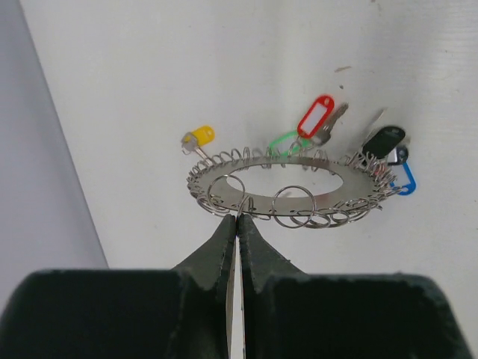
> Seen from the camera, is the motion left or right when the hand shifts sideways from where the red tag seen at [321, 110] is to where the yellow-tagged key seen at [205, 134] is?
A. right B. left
B
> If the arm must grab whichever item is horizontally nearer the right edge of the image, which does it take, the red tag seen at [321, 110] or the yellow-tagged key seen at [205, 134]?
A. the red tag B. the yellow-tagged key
A
